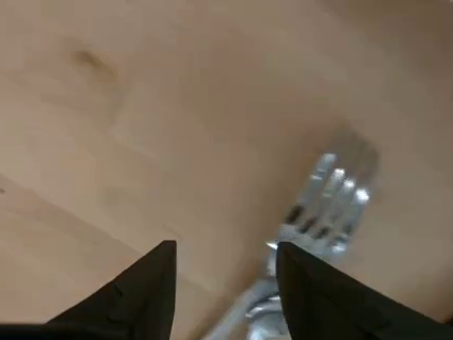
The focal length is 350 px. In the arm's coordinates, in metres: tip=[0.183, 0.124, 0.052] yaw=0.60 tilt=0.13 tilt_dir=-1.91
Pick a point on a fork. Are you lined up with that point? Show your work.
Fork: pixel (326, 208)
Spot straight below the gripper: (231, 177)
Offset right in the image: about 0.045 m
Offset up in the image: about -0.012 m
Image right, in the arm's axes = (cos(yaw), sin(yaw)) = (cos(0.60), sin(0.60)) = (0.825, 0.565)
Image up, in the arm's axes = (-sin(yaw), cos(yaw)) = (-0.565, 0.825)
Move = offset right * image right + offset up * image up = 0.045 * (0.825, 0.565) + (-0.012) * (-0.565, 0.825) = (0.044, 0.016) m
New position = tip + move = (0.183, 0.124) + (0.044, 0.016) = (0.227, 0.140) m
Distance to move = sqrt(0.044^2 + 0.016^2) = 0.047 m
Lined up (within 0.02 m)? 0.047 >= 0.02, so no
